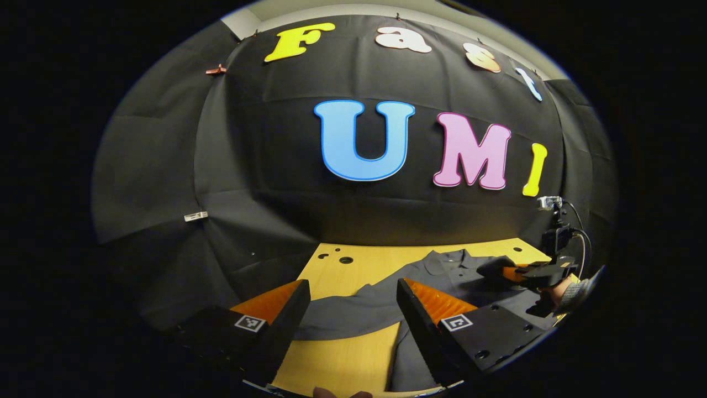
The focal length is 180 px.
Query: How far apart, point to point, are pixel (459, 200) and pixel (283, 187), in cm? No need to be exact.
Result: 68
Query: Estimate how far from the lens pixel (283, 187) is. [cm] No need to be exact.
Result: 62
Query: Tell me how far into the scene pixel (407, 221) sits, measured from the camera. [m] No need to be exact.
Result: 0.66
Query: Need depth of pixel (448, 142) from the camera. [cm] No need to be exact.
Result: 52
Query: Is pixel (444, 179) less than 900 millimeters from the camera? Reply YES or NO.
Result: YES
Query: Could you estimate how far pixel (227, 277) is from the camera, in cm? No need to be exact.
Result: 51
